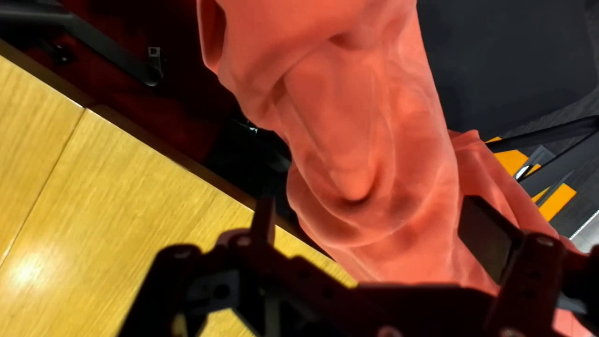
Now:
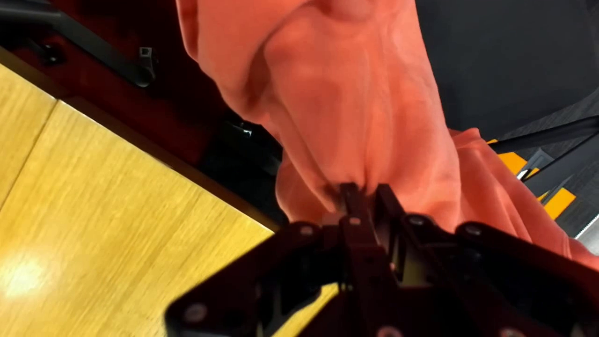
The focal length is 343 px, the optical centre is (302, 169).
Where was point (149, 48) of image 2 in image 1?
[157, 48]
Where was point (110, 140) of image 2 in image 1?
[133, 145]
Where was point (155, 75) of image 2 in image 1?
[163, 74]
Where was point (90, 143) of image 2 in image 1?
[115, 148]
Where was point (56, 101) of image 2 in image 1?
[84, 109]
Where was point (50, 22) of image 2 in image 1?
[61, 23]
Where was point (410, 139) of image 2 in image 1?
[411, 150]
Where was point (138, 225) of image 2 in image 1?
[158, 224]
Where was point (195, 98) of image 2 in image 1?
[202, 96]
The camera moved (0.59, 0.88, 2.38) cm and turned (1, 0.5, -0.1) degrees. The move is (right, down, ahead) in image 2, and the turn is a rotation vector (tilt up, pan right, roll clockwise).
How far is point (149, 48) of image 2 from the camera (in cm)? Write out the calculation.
Same point in image 1: (157, 48)
Lens distortion: small
Corrected for the turn = (157, 48) rotated by (-1, -0.5, 0.1) degrees = (155, 54)
Shift in x = 155 − 149 = 6 px, too small to triangulate
Estimated depth ≈ 96.9 cm
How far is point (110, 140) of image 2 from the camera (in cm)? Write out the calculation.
Same point in image 1: (133, 145)
Lens distortion: small
Corrected for the turn = (133, 145) rotated by (-1, -0.5, 0.1) degrees = (129, 151)
Shift in x = 129 − 110 = 19 px
Pixels from centre = 129 − 302 = -173 px
Depth = (focal length × move right − pixels from centre × move ahead) / shift = (343 × 0.59 − (-173) × 2.38) / 19 = (202.37 − (-411.74)) / 19 = 614.11 / 19 = 32.3 cm
